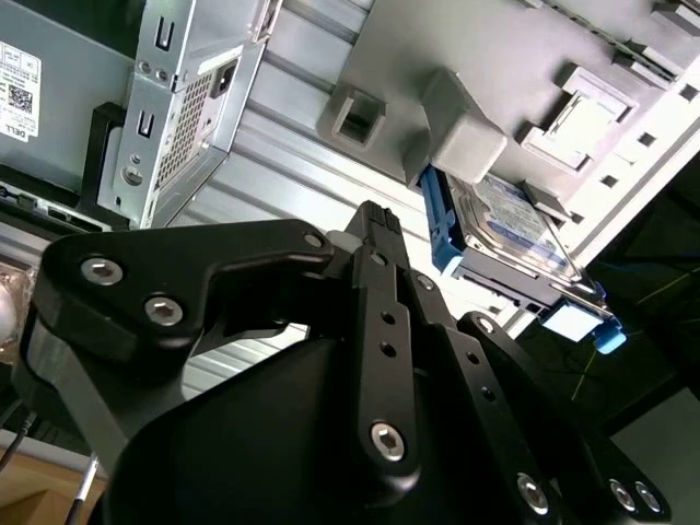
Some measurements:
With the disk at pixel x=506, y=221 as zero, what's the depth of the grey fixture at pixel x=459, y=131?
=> -0.074 m
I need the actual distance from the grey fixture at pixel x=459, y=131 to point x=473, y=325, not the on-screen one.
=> 0.118 m
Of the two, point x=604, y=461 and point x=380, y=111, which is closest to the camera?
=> point x=604, y=461
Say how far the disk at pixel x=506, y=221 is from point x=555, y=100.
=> 0.119 m
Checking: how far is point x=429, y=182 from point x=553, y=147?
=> 0.109 m
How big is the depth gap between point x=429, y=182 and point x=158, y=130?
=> 0.127 m
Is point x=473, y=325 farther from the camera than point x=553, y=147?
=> no
